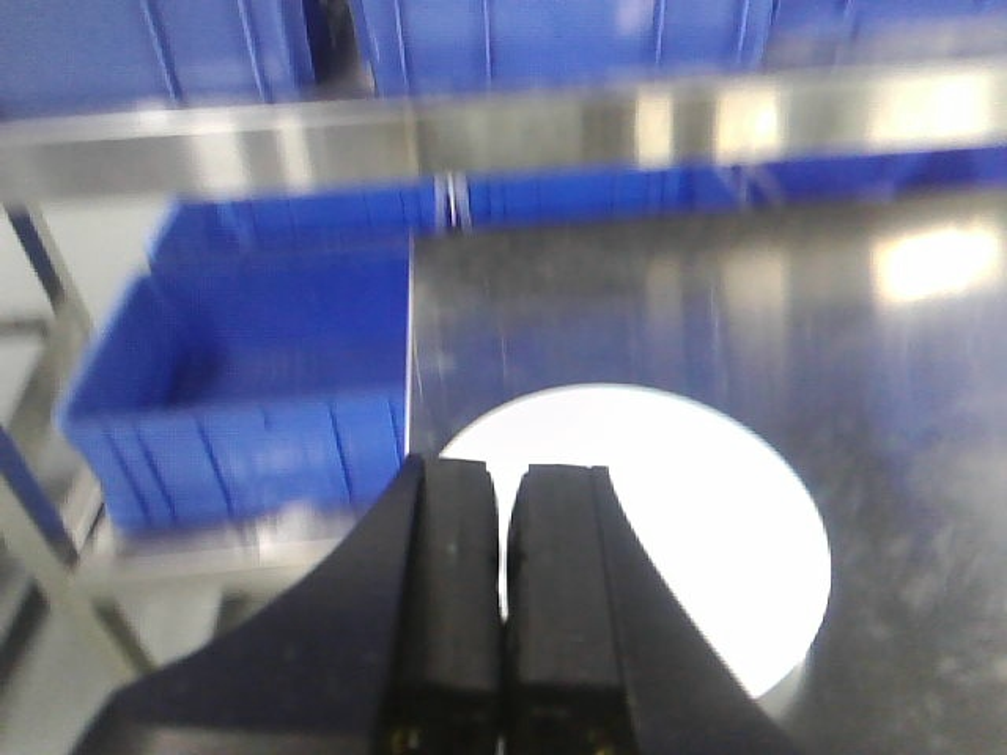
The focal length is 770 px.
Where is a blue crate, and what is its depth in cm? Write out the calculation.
Pixel: (420, 46)
Edge pixels: (361, 47), (762, 47)
Apparent span = 762 - 361 = 401 px
Actual span: about 31.6 cm
Depth = focal length * actual span / apparent span = 770 * 31.6 / 401 = 60.7 cm
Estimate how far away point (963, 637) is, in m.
0.33
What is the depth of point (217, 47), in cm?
57.7
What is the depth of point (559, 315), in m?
0.52
